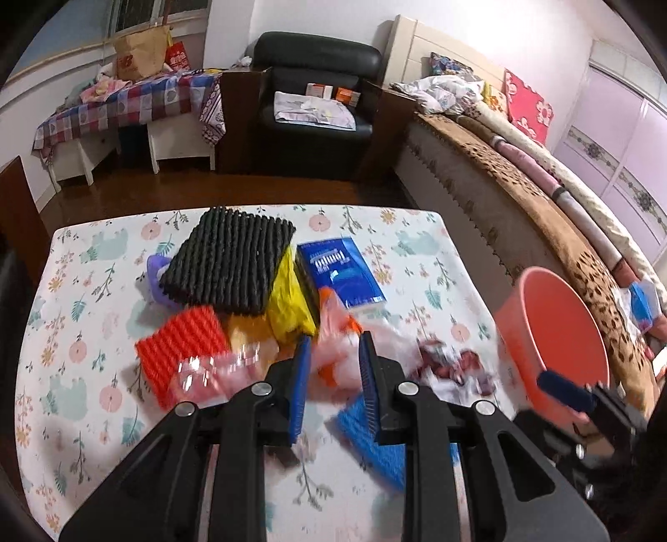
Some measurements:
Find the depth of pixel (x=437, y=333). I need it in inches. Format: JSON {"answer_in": 8.7}
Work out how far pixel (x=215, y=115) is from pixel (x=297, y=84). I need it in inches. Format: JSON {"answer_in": 22.3}
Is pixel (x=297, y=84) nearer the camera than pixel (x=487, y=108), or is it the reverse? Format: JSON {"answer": "pixel (x=487, y=108)"}
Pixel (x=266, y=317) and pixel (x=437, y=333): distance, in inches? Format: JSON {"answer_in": 6.0}
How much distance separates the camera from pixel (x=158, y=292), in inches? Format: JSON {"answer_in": 6.7}
